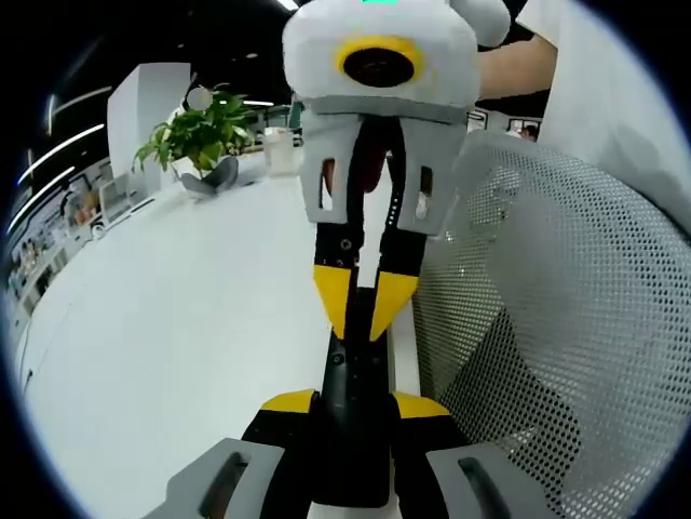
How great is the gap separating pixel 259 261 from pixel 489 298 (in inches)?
9.20

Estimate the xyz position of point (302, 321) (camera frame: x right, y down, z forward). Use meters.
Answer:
(-0.044, 0.033, 0.177)

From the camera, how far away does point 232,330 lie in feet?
0.546

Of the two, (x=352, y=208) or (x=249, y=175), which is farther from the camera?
(x=249, y=175)

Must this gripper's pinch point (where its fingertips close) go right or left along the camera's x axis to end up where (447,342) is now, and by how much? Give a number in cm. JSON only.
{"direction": "right", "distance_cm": 7.6}

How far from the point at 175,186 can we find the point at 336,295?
3.752 feet

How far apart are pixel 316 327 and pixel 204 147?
611 millimetres

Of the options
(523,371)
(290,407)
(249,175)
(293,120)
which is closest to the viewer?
(290,407)

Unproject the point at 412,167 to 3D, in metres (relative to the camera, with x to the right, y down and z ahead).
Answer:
(0.028, -0.057, 0.104)

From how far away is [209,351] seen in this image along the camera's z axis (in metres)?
0.147

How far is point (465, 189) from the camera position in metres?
0.200

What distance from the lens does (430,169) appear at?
103mm

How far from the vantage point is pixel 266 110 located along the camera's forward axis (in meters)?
4.368

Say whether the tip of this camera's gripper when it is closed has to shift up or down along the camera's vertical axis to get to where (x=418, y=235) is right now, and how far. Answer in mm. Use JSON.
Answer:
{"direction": "up", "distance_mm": 75}

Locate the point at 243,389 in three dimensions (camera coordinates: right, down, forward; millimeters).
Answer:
(-77, 74, 127)

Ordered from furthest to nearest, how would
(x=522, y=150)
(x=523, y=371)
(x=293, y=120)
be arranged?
(x=293, y=120) → (x=522, y=150) → (x=523, y=371)

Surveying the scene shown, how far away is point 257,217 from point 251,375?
0.283 meters

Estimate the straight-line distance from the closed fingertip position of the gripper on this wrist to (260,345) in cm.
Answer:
7.9

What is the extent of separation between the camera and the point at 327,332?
169 millimetres

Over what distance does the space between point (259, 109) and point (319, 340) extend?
6468 mm

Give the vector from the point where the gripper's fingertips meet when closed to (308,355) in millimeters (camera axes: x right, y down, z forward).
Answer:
(-33, 3, 29)

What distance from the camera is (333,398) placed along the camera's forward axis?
11.0cm

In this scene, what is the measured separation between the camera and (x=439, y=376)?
163mm

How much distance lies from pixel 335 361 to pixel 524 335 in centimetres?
12.7

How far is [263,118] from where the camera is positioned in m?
4.466

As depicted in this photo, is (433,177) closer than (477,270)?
Yes

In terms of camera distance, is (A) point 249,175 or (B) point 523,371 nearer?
(B) point 523,371
